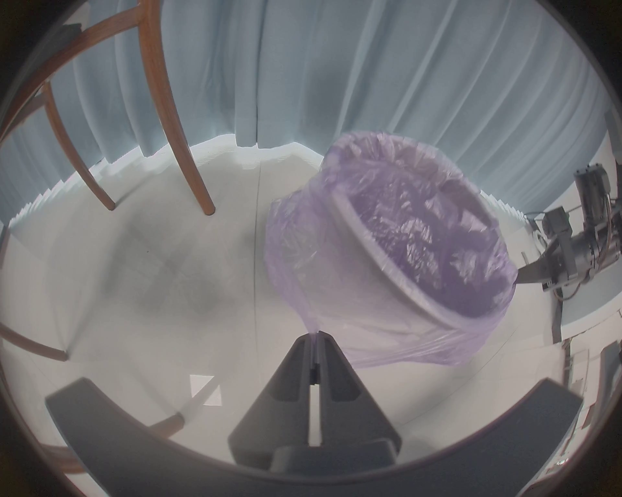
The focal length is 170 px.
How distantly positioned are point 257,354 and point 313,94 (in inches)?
24.45

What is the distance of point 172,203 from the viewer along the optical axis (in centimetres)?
34.0

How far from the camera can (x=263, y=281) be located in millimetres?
307

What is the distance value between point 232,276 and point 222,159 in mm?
381

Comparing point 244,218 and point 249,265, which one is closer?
point 249,265

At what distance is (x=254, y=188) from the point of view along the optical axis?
410 mm

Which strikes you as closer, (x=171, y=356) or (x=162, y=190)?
(x=171, y=356)

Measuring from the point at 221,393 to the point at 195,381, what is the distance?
0.049 meters

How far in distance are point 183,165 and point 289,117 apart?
344mm

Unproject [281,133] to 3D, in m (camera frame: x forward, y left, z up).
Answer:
(0.437, 0.089, 0.346)

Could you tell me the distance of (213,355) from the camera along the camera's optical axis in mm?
227

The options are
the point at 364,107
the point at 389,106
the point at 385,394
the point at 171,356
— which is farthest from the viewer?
the point at 364,107

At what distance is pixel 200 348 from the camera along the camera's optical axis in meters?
0.227

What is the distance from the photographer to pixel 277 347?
0.258 meters

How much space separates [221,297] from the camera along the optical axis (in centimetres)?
27.6

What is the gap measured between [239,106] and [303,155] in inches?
10.04

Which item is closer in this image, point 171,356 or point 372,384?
point 171,356

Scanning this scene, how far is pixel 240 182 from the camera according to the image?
16.19 inches

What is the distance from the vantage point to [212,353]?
228mm

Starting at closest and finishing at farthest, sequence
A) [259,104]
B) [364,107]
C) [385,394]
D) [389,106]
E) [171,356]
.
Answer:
[171,356]
[385,394]
[259,104]
[389,106]
[364,107]

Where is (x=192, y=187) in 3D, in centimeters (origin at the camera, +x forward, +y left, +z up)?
(26.6, 22.5, 11.6)

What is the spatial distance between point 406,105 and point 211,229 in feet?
2.045

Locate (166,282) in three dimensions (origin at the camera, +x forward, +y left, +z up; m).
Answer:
(0.260, 0.281, -0.067)
